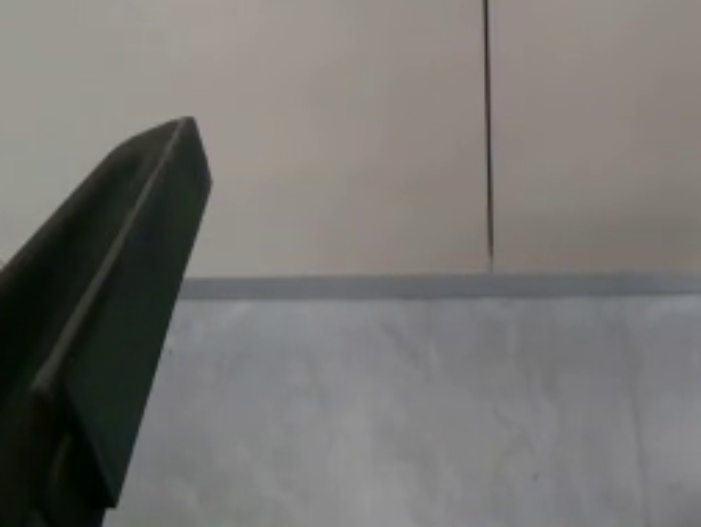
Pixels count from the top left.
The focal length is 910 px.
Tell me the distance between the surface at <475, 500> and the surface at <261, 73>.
36.3 cm
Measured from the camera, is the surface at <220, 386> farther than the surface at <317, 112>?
Yes
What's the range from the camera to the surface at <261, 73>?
54.5 cm
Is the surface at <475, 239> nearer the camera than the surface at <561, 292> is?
Yes
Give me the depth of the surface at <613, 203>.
62.8 cm
